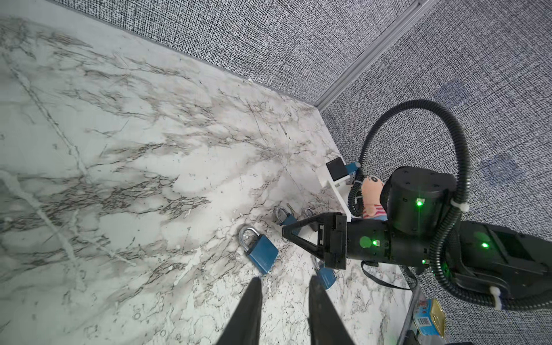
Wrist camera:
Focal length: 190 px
Straight-line distance, gripper fingertips to the blue padlock at 263,252? No need to be exact.
=> around 218 millimeters
